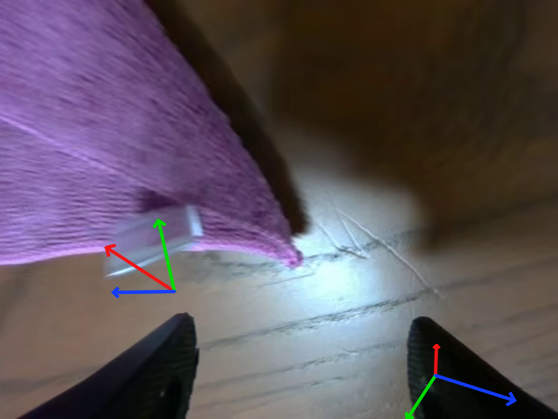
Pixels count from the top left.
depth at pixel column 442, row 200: 10.1cm
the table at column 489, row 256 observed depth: 10.5cm
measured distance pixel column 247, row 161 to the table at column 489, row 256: 7.4cm
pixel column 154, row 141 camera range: 9.8cm
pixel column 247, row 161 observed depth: 10.1cm
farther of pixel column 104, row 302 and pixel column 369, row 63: pixel column 104, row 302
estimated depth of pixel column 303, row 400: 14.3cm
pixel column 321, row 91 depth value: 9.7cm
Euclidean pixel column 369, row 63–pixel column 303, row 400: 12.1cm
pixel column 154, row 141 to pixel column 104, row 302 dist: 7.6cm
